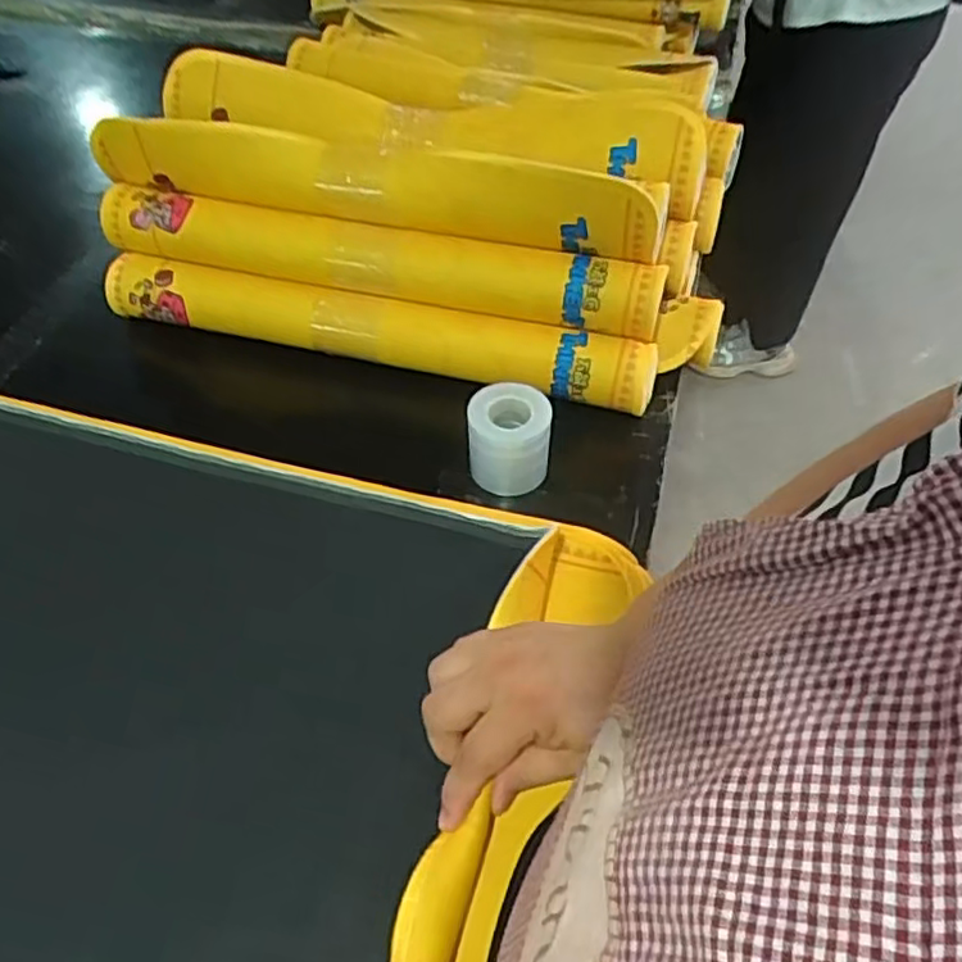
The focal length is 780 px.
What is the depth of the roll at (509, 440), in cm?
60.5
